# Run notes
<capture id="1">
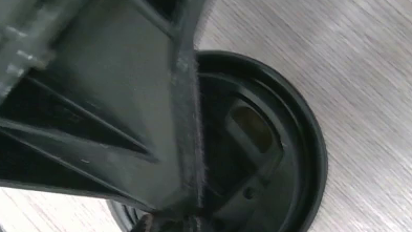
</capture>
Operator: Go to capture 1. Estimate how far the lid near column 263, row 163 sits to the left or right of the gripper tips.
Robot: Right by 31mm
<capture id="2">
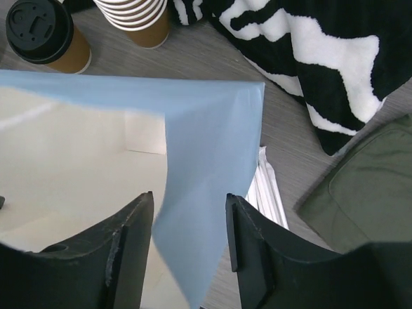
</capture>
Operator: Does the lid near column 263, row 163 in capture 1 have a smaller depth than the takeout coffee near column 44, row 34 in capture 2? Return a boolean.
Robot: True
